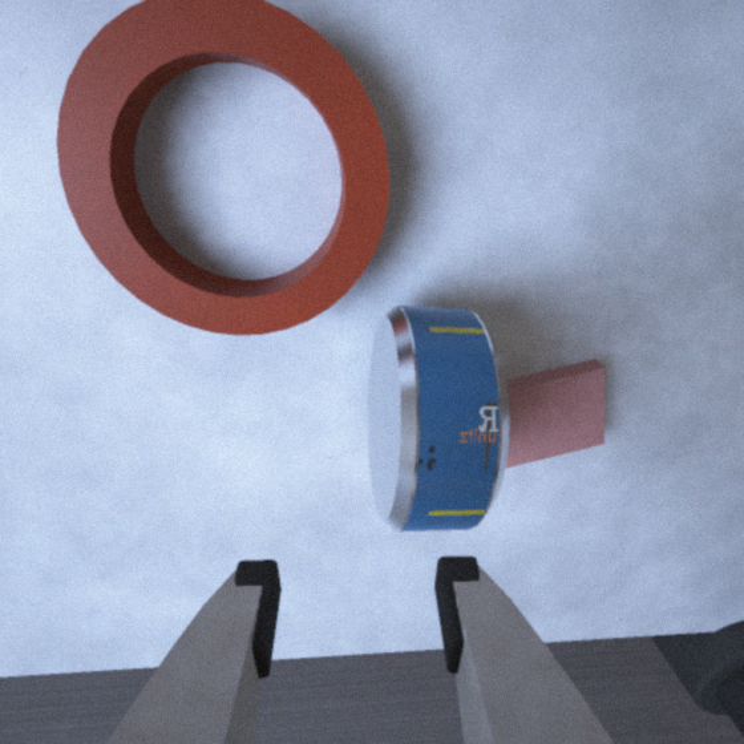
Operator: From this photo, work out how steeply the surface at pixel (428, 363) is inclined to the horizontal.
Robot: approximately 54°
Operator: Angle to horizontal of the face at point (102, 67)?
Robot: approximately 0°
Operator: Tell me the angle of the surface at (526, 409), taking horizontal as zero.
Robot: approximately 0°
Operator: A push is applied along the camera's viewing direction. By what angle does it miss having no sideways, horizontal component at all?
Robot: approximately 27°
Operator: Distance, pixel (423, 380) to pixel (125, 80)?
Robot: approximately 13 cm
